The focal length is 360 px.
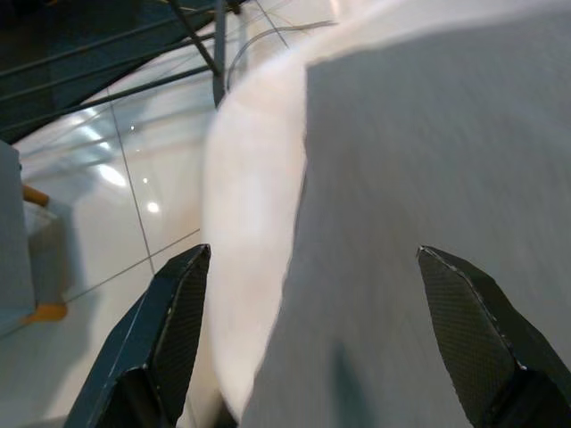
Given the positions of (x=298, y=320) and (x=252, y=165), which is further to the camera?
(x=252, y=165)

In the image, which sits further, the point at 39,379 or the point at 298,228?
the point at 39,379

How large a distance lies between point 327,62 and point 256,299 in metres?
0.260

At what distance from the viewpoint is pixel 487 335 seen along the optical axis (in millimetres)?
75

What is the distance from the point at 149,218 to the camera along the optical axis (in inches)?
41.32

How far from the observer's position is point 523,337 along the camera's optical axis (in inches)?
2.76

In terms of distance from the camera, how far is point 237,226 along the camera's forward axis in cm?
39.8

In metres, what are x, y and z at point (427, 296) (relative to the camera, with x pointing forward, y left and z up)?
(0.106, -0.043, -0.026)

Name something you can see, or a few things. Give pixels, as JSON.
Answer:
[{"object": "pillow", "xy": [429, 223]}]

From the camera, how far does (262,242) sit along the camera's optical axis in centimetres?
38.0

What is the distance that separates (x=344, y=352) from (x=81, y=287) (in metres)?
1.020

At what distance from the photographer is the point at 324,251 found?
0.246m

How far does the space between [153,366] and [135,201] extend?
3.634 feet

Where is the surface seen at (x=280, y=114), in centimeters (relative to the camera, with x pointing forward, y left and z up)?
(43.9, 0.2, 11.5)

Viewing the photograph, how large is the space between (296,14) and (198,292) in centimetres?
126.9

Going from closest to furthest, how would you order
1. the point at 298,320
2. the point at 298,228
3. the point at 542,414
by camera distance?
the point at 542,414
the point at 298,320
the point at 298,228

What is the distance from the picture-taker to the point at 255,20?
1.233 m

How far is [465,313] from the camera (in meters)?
0.084
